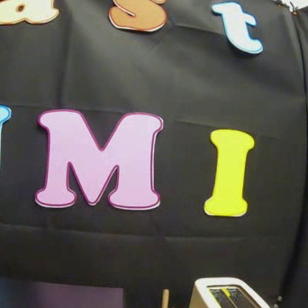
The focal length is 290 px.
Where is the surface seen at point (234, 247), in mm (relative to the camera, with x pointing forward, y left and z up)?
(926, -283, -346)

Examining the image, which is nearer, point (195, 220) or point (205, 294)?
point (205, 294)

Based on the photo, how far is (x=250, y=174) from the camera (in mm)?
973

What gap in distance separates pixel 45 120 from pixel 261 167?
2.396 feet

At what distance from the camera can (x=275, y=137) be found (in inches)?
40.29

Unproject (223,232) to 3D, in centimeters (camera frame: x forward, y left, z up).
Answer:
(92.0, -23.3, -28.2)

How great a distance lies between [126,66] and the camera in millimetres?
909

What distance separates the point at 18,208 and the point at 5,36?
2.108 ft

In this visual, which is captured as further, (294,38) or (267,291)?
(294,38)

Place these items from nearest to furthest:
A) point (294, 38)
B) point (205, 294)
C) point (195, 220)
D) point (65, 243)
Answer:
point (205, 294), point (65, 243), point (195, 220), point (294, 38)

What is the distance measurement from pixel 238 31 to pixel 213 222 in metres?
0.82

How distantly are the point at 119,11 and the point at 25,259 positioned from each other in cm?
99.0

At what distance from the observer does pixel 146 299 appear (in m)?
0.82

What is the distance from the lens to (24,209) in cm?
76.4

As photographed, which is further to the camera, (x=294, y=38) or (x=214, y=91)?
(x=294, y=38)

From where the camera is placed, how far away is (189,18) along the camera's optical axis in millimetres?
1001

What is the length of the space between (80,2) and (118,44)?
24.3 cm

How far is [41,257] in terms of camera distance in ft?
2.48

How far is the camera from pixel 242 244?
93.6 centimetres

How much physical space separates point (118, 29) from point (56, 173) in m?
0.59

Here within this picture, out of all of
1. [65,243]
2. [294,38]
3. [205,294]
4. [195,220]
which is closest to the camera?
[205,294]

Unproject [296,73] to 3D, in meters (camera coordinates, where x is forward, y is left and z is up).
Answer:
(1.096, -0.608, 0.399)

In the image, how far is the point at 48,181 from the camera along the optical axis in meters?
0.79
